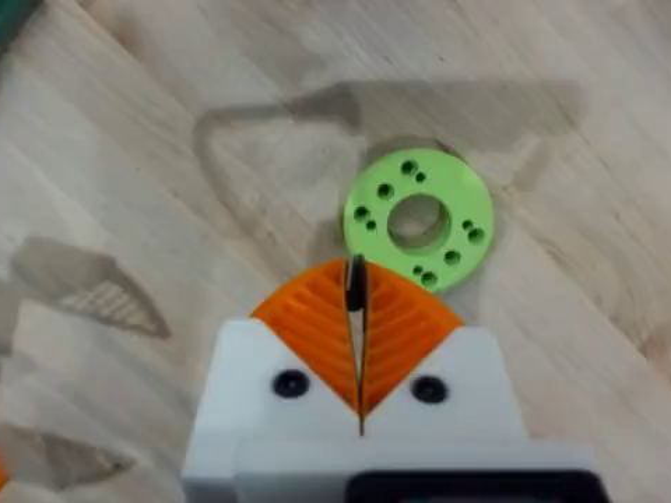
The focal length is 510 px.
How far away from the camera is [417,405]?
0.133 meters

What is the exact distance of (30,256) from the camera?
327 millimetres

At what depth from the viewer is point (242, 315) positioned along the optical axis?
1.102 ft

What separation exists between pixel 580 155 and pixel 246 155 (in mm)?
202

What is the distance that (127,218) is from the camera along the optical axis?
319 mm

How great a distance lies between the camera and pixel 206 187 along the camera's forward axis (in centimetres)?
31.3

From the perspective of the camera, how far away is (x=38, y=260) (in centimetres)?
32.7

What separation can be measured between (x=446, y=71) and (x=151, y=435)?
0.310 metres

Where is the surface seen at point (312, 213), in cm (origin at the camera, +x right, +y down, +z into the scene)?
(-1.4, -2.4, 31.7)

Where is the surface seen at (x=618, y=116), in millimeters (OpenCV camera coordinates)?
(169, -81, 299)

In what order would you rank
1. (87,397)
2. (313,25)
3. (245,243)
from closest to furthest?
(313,25), (245,243), (87,397)

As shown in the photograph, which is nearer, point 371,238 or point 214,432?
point 214,432

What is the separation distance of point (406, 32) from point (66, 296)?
267mm

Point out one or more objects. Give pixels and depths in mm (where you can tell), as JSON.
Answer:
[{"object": "screw", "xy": [354, 284]}, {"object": "green disc", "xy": [418, 220], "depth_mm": 314}]

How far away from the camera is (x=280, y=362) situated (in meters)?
0.153

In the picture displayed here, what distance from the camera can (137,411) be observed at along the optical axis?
357 mm

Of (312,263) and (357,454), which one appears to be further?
(312,263)

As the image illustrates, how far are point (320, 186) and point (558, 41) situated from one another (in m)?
0.161
